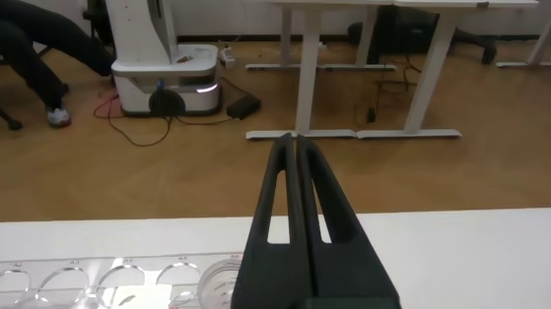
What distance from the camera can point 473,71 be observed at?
8.451ft

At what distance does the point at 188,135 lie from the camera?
1.716 m

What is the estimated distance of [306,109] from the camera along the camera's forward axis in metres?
1.613

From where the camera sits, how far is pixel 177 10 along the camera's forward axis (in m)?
2.869

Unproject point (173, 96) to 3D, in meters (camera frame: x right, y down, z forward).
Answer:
(-0.567, -0.321, 1.763)

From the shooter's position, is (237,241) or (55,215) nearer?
(237,241)

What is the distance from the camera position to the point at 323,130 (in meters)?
1.743

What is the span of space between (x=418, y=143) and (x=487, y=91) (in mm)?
992

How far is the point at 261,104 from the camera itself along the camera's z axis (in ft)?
6.603

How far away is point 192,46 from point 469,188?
66.96 inches

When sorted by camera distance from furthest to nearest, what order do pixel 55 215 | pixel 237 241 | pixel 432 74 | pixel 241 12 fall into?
1. pixel 241 12
2. pixel 432 74
3. pixel 55 215
4. pixel 237 241

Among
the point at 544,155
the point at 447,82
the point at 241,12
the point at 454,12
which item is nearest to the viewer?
the point at 454,12

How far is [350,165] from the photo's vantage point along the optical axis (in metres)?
1.552

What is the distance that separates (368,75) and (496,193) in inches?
51.42

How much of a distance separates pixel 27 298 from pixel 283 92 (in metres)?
2.050

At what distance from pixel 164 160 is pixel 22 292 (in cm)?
138.9

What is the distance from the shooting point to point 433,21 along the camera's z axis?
2895mm

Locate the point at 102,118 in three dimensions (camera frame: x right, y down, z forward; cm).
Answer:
(-100.8, -20.9, 181.8)

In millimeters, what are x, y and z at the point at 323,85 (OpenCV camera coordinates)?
(341, -492, 2273)

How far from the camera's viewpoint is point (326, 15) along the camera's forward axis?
3006 mm

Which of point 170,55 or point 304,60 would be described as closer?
point 304,60

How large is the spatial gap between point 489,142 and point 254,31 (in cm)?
218.7

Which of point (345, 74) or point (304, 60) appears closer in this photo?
point (304, 60)
